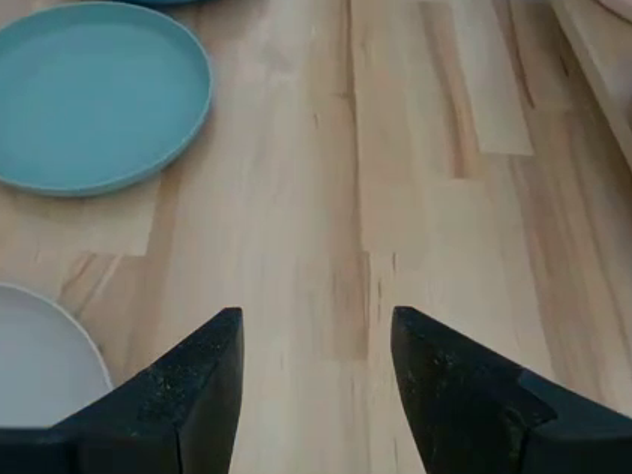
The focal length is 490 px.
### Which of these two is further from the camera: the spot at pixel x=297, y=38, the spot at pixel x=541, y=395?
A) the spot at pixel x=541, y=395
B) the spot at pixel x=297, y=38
B

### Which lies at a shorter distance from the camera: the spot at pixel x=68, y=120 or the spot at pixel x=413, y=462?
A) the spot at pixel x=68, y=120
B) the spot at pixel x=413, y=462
B

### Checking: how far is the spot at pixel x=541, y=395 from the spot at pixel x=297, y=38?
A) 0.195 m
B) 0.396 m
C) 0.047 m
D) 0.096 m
B

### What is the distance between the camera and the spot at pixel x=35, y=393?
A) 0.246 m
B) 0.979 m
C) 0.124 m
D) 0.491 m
A

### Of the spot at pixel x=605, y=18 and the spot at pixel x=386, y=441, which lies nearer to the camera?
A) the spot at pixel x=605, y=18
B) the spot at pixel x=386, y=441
B

